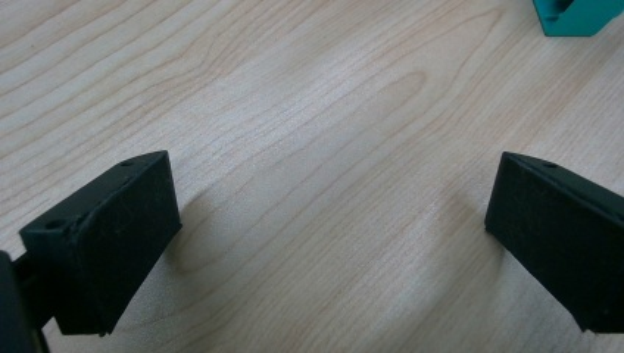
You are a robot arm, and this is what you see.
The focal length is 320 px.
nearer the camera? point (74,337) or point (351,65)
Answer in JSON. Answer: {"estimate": "point (74,337)"}
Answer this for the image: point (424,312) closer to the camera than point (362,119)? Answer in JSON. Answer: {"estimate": true}
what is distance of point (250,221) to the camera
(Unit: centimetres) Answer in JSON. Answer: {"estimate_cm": 9.5}
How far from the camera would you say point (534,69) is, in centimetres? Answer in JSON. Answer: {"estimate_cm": 11.7}
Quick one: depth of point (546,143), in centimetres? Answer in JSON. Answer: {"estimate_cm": 10.6}
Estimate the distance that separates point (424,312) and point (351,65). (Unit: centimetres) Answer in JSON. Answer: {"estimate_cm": 8.5}
